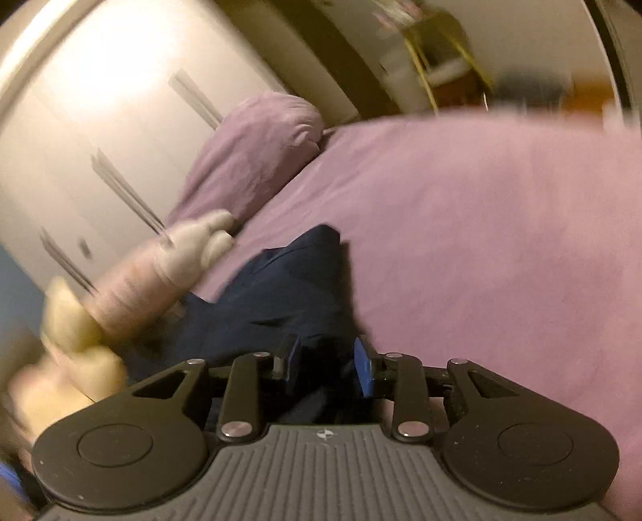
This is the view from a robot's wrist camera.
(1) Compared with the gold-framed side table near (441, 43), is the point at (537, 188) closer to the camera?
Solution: Yep.
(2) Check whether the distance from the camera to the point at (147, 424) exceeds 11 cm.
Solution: Nope.
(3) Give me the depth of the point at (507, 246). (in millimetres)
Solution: ~175 mm.
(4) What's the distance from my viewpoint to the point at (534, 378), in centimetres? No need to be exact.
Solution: ~11 cm.
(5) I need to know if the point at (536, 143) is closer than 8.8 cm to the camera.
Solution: Nope.
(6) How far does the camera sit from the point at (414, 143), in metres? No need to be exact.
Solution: ~0.39 m.
